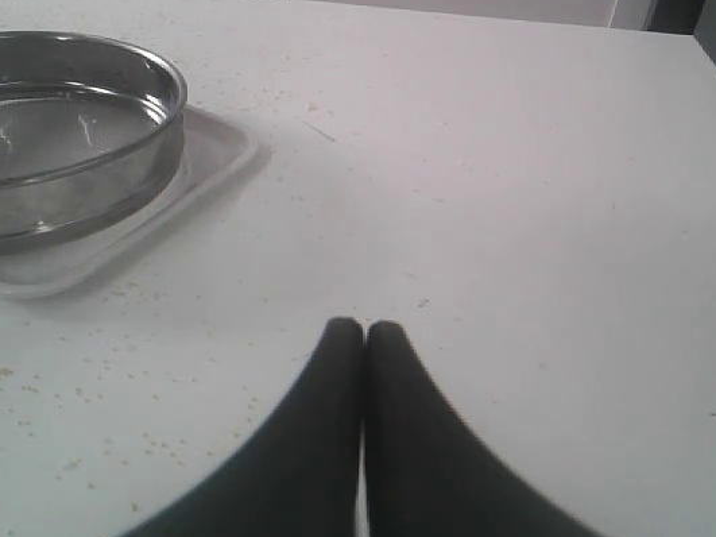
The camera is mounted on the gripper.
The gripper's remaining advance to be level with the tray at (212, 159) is 33.7 centimetres.
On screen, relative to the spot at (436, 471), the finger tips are higher.
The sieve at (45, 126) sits 46.4 centimetres from the camera.
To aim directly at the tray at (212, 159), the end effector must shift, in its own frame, down.
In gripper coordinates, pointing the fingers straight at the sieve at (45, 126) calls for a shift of 21.7 centimetres to the left and 4.8 centimetres down.
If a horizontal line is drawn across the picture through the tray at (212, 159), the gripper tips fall below it.
